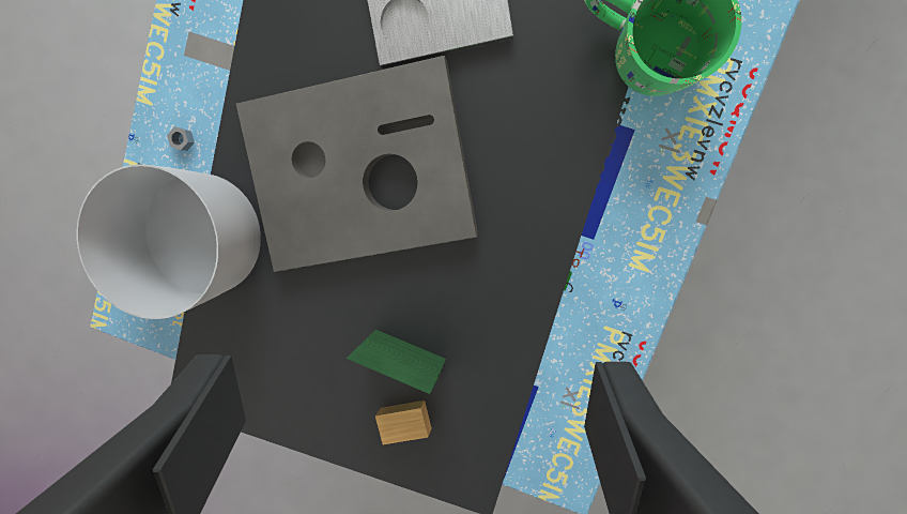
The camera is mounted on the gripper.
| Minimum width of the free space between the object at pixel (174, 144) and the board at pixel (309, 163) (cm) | 6.0 centimeters |
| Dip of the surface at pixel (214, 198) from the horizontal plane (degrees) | 86 deg |
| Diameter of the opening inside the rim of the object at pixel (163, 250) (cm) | 12.7 centimeters |
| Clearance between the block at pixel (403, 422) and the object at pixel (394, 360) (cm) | 2.3 centimeters |
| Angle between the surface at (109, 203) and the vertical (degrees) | 4 deg |
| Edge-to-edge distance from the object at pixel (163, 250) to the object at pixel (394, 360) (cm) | 12.9 centimeters |
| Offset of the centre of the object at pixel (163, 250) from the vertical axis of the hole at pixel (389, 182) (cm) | 20.0 centimeters |
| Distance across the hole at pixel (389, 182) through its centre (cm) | 5.0 centimeters |
